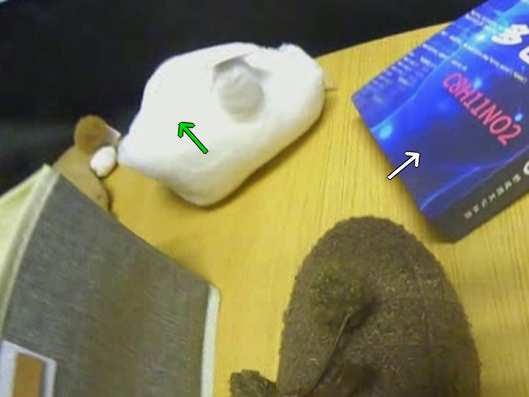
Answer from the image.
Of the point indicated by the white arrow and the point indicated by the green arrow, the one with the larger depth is the point indicated by the green arrow.
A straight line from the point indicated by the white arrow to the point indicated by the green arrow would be 194 millimetres long.
